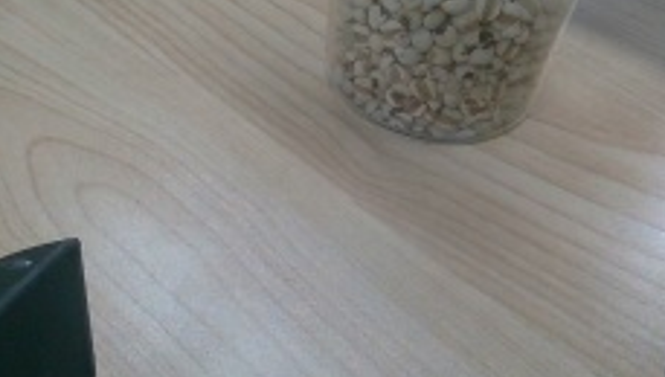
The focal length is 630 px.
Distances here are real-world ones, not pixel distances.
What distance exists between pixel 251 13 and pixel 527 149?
0.408ft

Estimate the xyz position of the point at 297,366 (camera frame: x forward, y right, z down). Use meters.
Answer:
(0.152, -0.008, 0.044)

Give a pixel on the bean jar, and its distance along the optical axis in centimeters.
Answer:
(454,13), 17.9 centimeters

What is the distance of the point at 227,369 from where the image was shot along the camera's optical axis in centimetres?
15.1

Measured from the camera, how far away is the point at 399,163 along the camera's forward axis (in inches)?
8.02

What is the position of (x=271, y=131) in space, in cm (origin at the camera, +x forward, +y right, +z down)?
(21.2, -2.0, -1.9)

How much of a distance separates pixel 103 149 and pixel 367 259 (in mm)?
93

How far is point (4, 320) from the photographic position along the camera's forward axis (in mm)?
69

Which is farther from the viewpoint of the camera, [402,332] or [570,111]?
[570,111]

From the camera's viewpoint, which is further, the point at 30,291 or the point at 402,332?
the point at 402,332

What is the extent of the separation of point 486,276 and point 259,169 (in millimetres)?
76

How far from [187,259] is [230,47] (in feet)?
0.334

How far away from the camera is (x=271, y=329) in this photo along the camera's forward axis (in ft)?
0.523

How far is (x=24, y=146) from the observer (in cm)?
20.1

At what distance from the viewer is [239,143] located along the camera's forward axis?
0.207m

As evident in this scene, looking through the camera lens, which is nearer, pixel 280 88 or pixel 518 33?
pixel 518 33

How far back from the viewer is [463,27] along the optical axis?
0.594ft

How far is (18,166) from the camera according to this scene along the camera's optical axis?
19.5cm
